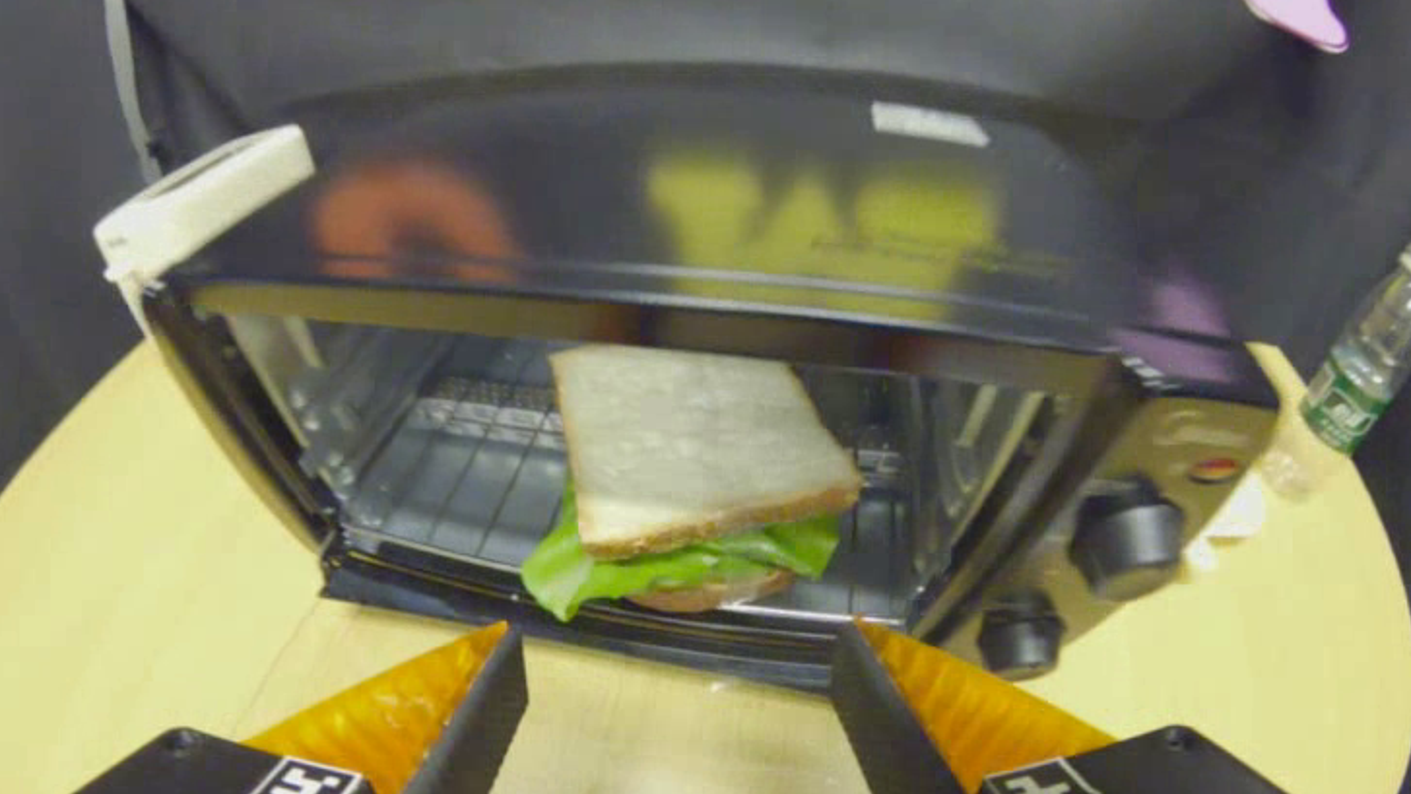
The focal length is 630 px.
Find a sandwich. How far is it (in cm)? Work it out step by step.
Pixel: (711, 466)
Edge pixels: (569, 480), (845, 509)
Span in the image = sqrt((845 - 569)^2 + (509 - 480)^2) = 278 px
True span: about 10.4 cm
Depth = focal length * true span / span in the image = 630 * 10.4 / 278 = 23.6 cm
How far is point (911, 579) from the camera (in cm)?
22.6
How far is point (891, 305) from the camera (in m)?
0.123
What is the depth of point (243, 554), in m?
0.290
